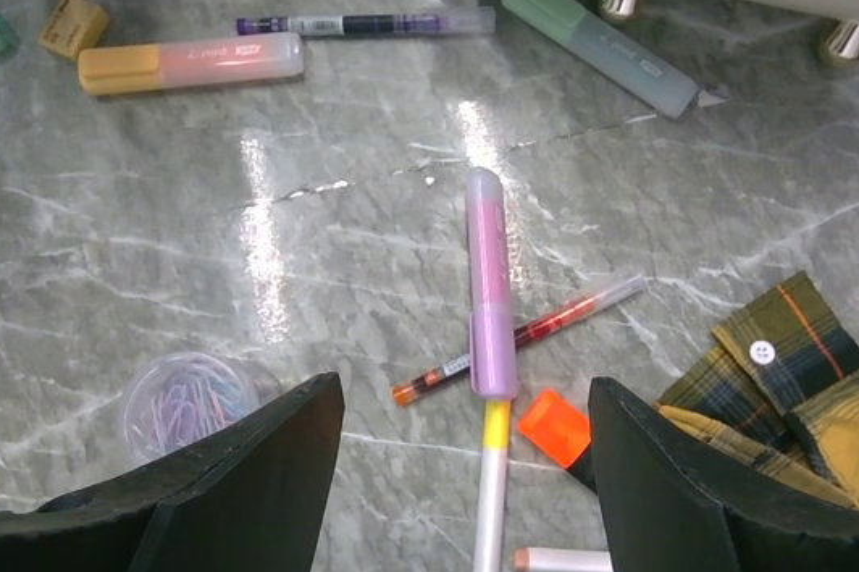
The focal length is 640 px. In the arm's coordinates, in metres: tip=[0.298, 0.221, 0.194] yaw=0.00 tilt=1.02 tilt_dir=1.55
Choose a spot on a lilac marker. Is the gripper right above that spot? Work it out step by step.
Lilac marker: at (491, 301)
Going straight down, the gripper lands at: (466, 398)
Offset right in the image ≈ 0.012 m
Offset up in the image ≈ 0.046 m
Image right, in the arm's axes = (cos(yaw), sin(yaw)) = (cos(0.00), sin(0.00)) = (1.000, 0.000)
Image up, in the arm's axes = (-sin(yaw), cos(yaw)) = (0.000, 1.000)
Move = offset right · image right + offset up · image up = 0.012 · (1.000, 0.000) + 0.046 · (0.000, 1.000) = (0.012, 0.046) m
Goal = tip + move = (0.298, 0.221) + (0.012, 0.046) = (0.310, 0.267) m
Length of the move = √(0.012² + 0.046²) = 0.048 m
Lined up (within 0.02 m)? 0.048 ≥ 0.02, so no
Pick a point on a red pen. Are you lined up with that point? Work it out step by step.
Red pen: at (591, 309)
Going straight down, the gripper lands at: (466, 398)
Offset right in the image ≈ 0.065 m
Offset up in the image ≈ 0.045 m
Image right, in the arm's axes = (cos(yaw), sin(yaw)) = (cos(0.00), sin(0.00)) = (1.000, 0.000)
Image up, in the arm's axes = (-sin(yaw), cos(yaw)) = (0.000, 1.000)
Move = offset right · image right + offset up · image up = 0.065 · (1.000, 0.000) + 0.045 · (0.000, 1.000) = (0.065, 0.045) m
Goal = tip + move = (0.298, 0.221) + (0.065, 0.045) = (0.363, 0.266) m
Length of the move = √(0.065² + 0.045²) = 0.079 m
Lined up (within 0.02 m)? 0.079 ≥ 0.02, so no
